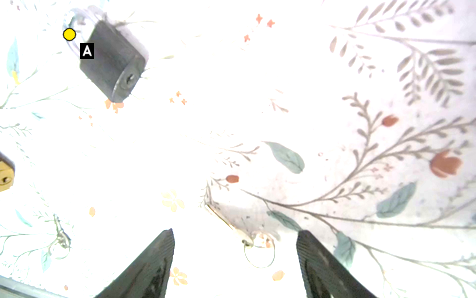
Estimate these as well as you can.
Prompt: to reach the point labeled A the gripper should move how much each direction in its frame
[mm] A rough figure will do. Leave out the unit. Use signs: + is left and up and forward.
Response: (+106, +99, +66)

